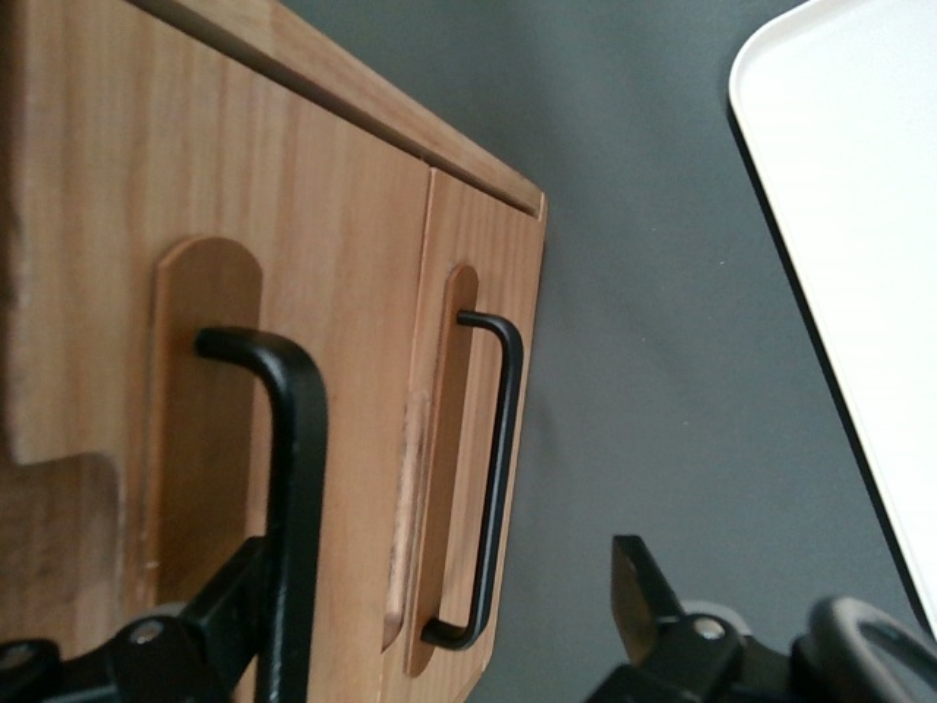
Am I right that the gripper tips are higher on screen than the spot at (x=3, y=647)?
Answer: Yes.
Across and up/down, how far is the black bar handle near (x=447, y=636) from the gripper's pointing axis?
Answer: Left 0.5 cm, down 10.7 cm.
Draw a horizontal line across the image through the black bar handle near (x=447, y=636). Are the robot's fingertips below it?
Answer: No.
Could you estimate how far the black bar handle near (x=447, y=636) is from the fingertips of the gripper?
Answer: 15.9 cm.
